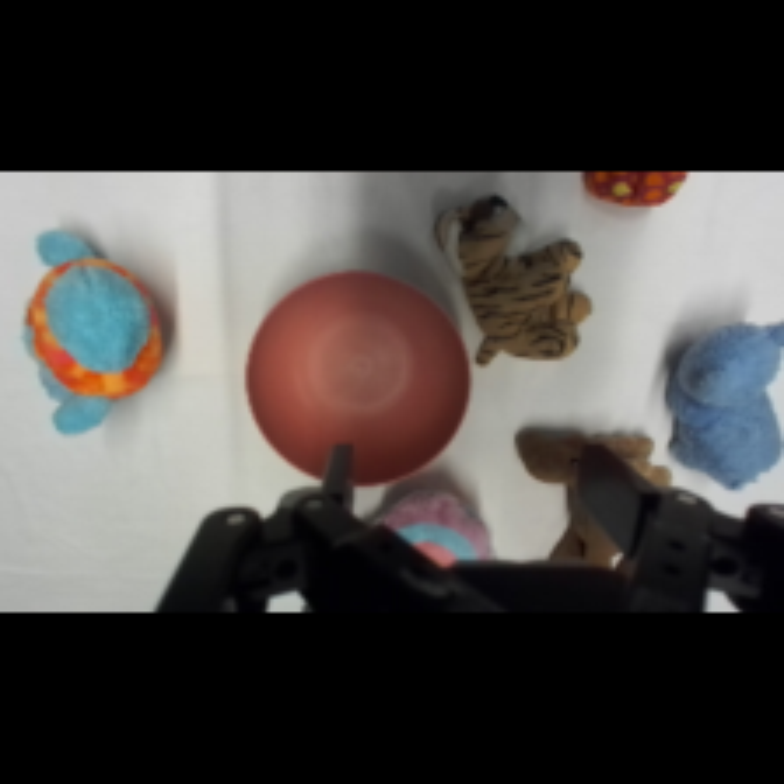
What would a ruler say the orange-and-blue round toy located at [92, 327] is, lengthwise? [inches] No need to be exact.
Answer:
5
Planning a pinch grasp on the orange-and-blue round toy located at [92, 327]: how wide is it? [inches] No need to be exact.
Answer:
4
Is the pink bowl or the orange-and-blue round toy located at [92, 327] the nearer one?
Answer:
orange-and-blue round toy
